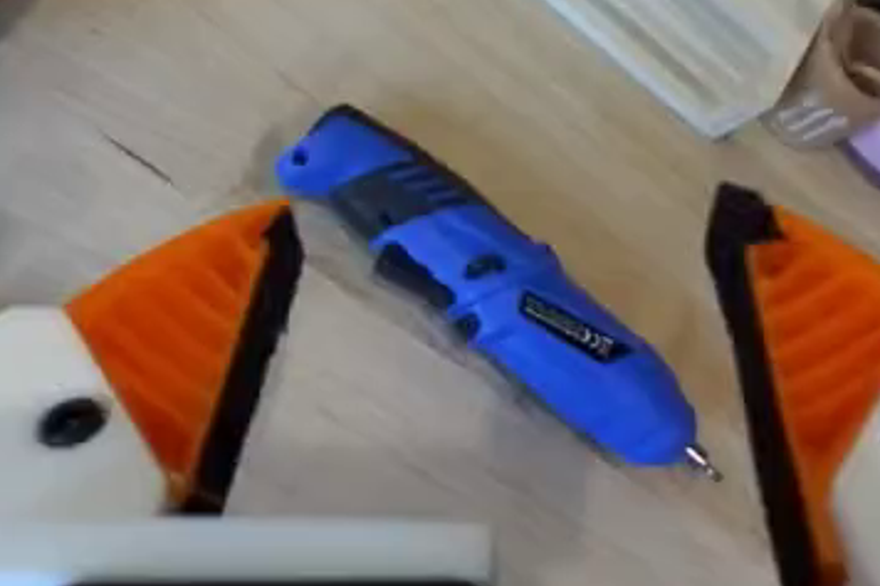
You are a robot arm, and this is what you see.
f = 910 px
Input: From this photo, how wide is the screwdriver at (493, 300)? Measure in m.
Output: To fit around the screwdriver at (493, 300), the fingers should spread 0.051 metres.
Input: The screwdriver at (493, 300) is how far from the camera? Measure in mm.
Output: The screwdriver at (493, 300) sits 353 millimetres from the camera.
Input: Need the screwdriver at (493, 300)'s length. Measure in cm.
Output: Judging from the image, the screwdriver at (493, 300) is about 22.2 centimetres long.
